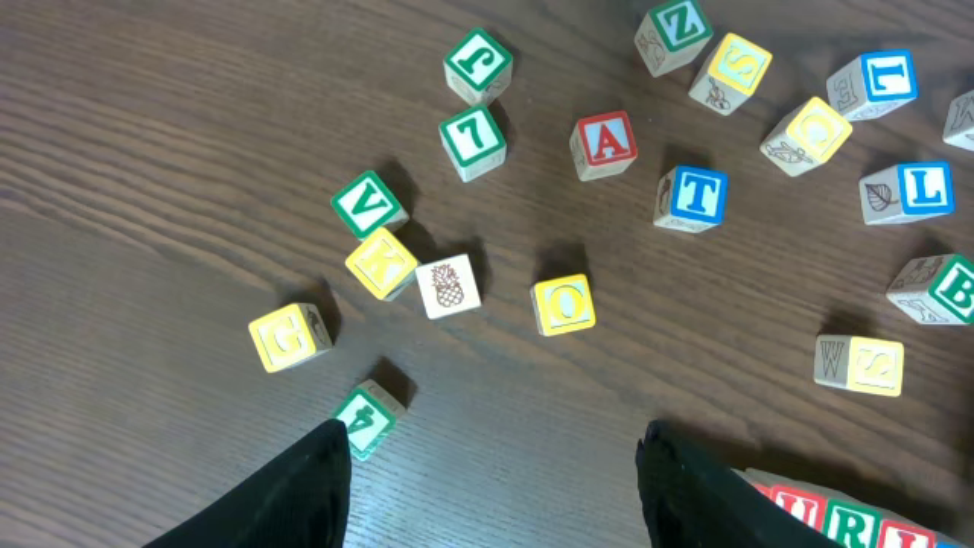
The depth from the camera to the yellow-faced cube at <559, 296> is 274 millimetres.
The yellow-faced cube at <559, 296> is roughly 32 millimetres across.
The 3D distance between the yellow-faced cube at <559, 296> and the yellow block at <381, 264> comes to 100 millimetres.
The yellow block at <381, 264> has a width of 30 millimetres.
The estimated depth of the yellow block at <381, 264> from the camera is 275 millimetres.
